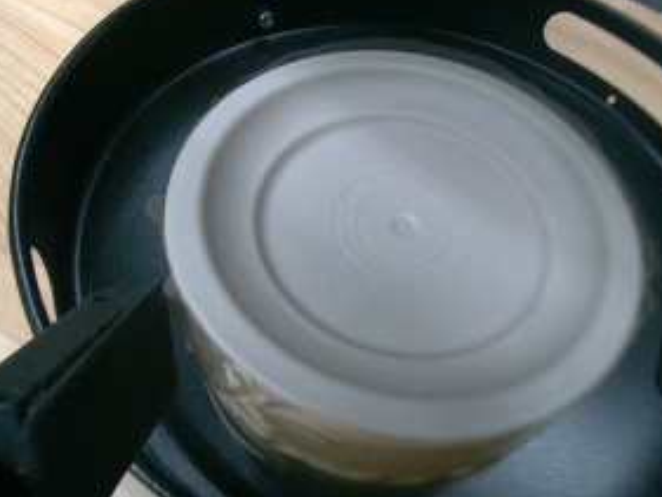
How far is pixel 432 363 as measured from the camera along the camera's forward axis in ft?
0.241

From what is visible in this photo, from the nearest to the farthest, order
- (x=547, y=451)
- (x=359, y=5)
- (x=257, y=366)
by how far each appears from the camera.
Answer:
(x=257, y=366), (x=547, y=451), (x=359, y=5)

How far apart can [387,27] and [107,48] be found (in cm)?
13.2

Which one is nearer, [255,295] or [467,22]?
[255,295]

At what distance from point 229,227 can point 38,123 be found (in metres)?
0.101

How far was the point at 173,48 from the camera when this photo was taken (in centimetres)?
21.3

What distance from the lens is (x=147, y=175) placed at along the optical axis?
0.197 metres

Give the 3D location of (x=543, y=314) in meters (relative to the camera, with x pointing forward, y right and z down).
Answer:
(0.078, 0.033, 0.010)

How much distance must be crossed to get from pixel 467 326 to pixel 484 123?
0.144 feet

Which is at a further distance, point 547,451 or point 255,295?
point 547,451

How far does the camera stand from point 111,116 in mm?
197

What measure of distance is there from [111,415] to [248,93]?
60 millimetres

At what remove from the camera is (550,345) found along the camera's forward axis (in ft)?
0.243

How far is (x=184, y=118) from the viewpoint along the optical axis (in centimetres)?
21.3

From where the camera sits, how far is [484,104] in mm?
101

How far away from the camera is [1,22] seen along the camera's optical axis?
244mm

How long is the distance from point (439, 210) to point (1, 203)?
169mm

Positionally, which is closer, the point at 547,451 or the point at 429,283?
the point at 429,283

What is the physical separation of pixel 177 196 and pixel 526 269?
58 mm

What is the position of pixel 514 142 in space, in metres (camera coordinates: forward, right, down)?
(0.097, 0.036, -0.021)

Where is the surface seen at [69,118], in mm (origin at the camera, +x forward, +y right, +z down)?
(171, -84, -42)

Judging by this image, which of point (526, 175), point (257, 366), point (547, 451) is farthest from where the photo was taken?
point (547, 451)

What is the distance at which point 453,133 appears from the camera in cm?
10.0
